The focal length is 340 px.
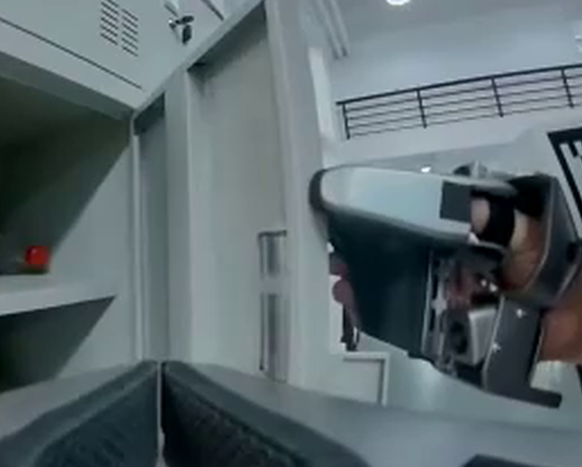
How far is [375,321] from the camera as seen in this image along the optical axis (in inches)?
8.94

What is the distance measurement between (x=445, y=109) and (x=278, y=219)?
6733 millimetres

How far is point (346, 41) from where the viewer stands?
6.122 meters

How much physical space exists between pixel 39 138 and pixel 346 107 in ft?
21.237

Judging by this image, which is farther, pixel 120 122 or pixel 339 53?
pixel 339 53

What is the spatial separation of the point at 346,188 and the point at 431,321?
0.360 ft

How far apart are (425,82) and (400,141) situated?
1.126m

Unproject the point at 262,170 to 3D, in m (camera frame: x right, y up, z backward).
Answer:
(-0.017, 0.040, -0.219)

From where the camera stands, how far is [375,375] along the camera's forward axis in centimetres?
88.5

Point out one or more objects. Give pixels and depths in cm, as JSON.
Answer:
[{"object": "door", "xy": [219, 199], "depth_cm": 23.4}]

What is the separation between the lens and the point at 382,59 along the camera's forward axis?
6111 mm

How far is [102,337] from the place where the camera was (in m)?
0.397

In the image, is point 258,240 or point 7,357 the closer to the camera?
point 258,240

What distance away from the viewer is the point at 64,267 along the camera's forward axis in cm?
41.9

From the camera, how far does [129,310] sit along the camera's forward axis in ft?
1.264

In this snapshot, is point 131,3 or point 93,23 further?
point 131,3

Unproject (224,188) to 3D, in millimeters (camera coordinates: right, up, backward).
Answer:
(-44, 31, -231)

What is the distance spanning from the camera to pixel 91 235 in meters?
0.406
